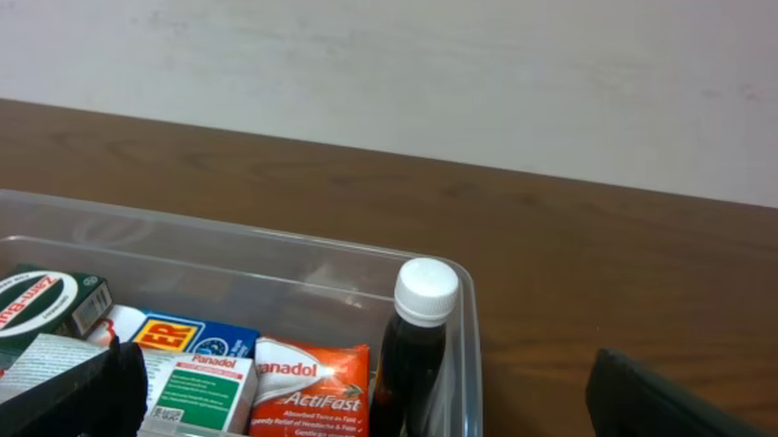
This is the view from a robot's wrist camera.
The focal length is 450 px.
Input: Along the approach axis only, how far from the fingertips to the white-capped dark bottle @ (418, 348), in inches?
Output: It's 4 inches.
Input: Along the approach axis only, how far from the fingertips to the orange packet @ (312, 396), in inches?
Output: It's 4 inches.
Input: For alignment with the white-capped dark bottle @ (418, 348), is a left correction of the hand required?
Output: No
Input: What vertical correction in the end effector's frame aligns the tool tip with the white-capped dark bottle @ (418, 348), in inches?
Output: You'd move 3 inches down.
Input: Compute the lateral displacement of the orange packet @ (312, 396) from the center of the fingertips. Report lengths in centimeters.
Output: Just about 3 centimeters left.
